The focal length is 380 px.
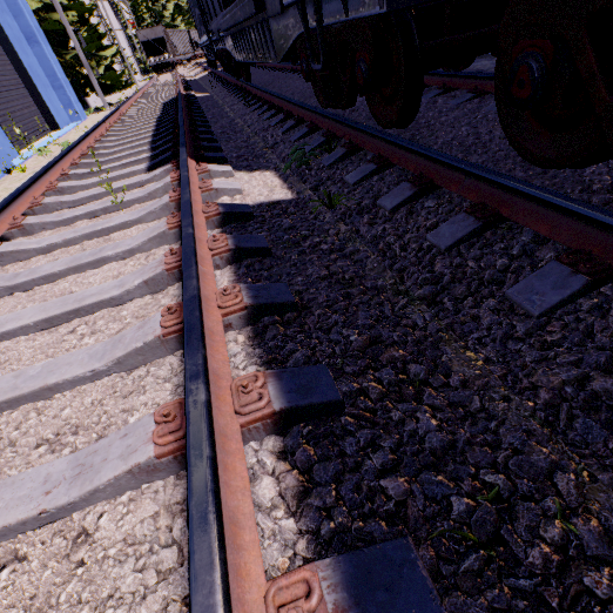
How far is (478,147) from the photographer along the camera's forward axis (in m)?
3.48

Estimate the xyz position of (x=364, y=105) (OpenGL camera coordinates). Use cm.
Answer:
(95, 321, -626)

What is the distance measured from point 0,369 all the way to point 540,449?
2.83 metres

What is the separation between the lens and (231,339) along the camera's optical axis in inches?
78.1

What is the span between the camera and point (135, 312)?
97.0 inches

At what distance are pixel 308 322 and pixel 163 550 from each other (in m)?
1.18

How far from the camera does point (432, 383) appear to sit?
5.14 ft

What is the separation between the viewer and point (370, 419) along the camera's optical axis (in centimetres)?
143

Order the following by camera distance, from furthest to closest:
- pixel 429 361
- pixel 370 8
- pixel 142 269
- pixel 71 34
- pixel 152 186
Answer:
pixel 71 34, pixel 152 186, pixel 370 8, pixel 142 269, pixel 429 361

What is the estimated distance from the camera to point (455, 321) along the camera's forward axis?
1.85 meters

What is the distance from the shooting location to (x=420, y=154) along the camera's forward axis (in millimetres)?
3112

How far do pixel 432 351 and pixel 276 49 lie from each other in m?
6.14

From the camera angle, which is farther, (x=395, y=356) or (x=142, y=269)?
(x=142, y=269)

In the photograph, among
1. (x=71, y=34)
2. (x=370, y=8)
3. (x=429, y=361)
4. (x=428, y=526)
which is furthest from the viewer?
(x=71, y=34)

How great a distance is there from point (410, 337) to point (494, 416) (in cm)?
54

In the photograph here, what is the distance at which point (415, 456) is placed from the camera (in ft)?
4.19

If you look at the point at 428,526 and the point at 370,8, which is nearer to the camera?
the point at 428,526

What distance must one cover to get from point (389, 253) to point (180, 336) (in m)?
1.42

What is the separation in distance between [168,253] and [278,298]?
106 centimetres

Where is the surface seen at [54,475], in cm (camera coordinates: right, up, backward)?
(-95, -64, -143)

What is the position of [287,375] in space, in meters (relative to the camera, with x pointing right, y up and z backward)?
(-0.08, -0.29, -1.52)

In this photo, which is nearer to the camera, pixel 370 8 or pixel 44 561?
pixel 44 561

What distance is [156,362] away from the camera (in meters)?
1.99
